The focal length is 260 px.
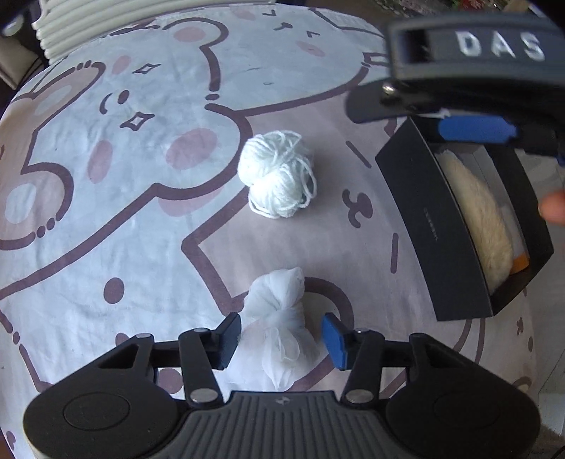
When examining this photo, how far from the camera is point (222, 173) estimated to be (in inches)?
8.44

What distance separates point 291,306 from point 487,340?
0.814 ft

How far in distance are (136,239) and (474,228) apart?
0.272m

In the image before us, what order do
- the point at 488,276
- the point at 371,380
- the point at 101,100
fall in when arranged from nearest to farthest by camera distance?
the point at 371,380
the point at 488,276
the point at 101,100

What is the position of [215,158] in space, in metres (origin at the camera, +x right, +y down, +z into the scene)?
(-0.059, -0.087, 0.217)

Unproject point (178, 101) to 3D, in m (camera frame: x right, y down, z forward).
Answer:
(-0.110, -0.164, 0.228)

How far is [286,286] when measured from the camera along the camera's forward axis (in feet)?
0.493

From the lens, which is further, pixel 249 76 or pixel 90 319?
pixel 249 76

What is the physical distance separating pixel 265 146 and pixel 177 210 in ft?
0.288

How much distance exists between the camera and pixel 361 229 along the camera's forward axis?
223 mm

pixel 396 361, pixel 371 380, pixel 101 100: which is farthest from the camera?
pixel 101 100

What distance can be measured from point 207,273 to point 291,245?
6.9 cm

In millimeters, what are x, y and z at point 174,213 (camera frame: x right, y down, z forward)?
(-87, -35, 200)

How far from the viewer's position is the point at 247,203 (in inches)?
8.32

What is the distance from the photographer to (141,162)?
0.674 ft

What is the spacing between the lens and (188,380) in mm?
66

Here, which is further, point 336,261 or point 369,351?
point 336,261

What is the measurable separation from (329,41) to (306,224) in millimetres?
321

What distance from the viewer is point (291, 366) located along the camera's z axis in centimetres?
14.1

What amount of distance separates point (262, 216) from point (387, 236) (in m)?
0.113

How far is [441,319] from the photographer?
0.210 meters

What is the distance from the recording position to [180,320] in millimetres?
182

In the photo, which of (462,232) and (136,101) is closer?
(462,232)
